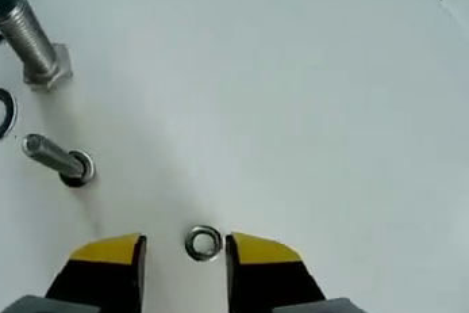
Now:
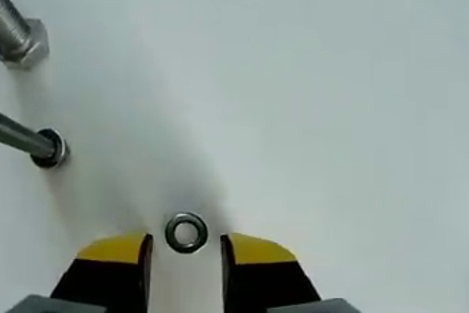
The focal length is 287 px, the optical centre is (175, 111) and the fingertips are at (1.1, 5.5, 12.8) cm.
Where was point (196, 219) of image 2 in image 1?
[213, 231]
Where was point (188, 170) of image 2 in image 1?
[203, 187]
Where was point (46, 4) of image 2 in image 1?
[64, 25]
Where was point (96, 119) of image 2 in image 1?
[121, 142]
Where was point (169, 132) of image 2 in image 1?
[186, 154]
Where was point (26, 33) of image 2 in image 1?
[52, 58]
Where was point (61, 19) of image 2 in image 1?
[81, 40]
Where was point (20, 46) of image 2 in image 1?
[47, 71]
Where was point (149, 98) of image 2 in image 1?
[168, 123]
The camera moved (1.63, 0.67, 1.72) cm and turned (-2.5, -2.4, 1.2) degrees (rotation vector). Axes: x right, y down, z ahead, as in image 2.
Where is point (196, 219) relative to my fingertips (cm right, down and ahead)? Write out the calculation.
Same point in image 1: (213, 231)
Lens distortion: small
Without the rotation = (213, 231) rotated by (2.5, 2.4, -1.2) degrees = (227, 216)
Parallax in x = 227 - 196 = 31 px
Pixels from centre = 227 - 175 = 52 px
Depth = (focal length · move right - pixels from centre · move ahead) / parallax = (287 · 1.63 - 52 · 1.72) / 31 = (467.81 - 89.44) / 31 = 378.37 / 31 = 12.2 cm
Right of the camera ≈ 0.9 cm
Down from the camera ≈ 4.8 cm
From the fingertips = (right, down, depth) - fingertips = (0.9, 4.8, 12.2) - (1.1, 5.5, 12.8) = (-0.2, -0.7, -0.6) cm
Would the fingertips close on that exact spot? yes
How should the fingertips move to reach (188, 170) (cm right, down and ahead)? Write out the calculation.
Same point in image 1: (203, 187)
Lens distortion: small
Without the rotation = (203, 187) rotated by (2.5, 2.4, -1.2) degrees = (216, 173)
Parallax in x = 216 - 188 = 28 px
Pixels from centre = 216 - 175 = 41 px
Depth = (focal length · move right - pixels from centre · move ahead) / parallax = (287 · 1.63 - 41 · 1.72) / 28 = (467.81 - 70.52) / 28 = 397.29 / 28 = 14.2 cm
Right of the camera = (x - centre x) · depth / focal length = (188 - 175) · 14.2 / 287 = 0.6 cm
Down from the camera = (y - centre y) · depth / focal length = (170 - 111) · 14.2 / 287 = 2.9 cm
From the fingertips = (right, down, depth) - fingertips = (0.6, 2.9, 14.2) - (1.1, 5.5, 12.8) = (-0.5, -2.6, 1.4) cm
Would the fingertips close on that exact spot? no
